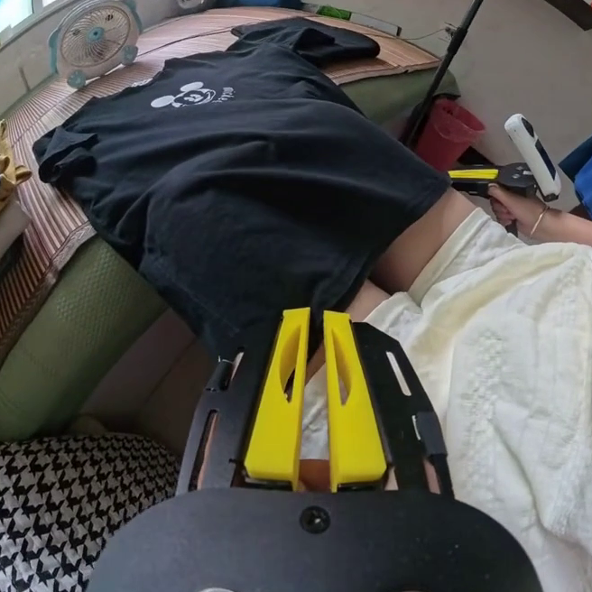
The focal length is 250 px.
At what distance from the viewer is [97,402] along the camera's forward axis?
481mm

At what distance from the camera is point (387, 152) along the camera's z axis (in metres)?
0.302

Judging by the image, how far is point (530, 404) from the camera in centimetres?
12.3

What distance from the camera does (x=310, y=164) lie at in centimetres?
28.4

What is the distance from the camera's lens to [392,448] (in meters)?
0.060

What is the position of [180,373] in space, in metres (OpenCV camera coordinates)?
(-0.390, 0.245, 0.774)

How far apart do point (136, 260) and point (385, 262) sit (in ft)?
1.139

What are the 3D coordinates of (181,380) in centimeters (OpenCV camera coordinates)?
(-38.3, 26.8, 76.7)

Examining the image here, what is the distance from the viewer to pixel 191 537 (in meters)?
0.036

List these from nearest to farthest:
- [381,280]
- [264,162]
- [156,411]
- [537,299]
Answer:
[537,299]
[264,162]
[381,280]
[156,411]

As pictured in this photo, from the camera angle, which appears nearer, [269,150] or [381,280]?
[269,150]

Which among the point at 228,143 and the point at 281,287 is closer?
the point at 281,287

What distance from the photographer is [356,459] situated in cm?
5.8

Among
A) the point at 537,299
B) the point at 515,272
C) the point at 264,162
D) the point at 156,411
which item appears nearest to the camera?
the point at 537,299

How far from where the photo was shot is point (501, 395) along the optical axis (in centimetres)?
14.9

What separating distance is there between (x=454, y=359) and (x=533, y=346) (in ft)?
0.249

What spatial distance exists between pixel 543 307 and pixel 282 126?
1.158ft

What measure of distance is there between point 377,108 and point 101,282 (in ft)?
2.787

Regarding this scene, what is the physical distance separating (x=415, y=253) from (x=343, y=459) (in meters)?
0.317

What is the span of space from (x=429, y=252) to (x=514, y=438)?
0.830 feet

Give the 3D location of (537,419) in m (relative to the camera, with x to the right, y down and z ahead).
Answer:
(0.170, 0.082, 0.112)

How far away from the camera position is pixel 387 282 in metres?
0.352

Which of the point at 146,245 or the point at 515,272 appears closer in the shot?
the point at 515,272
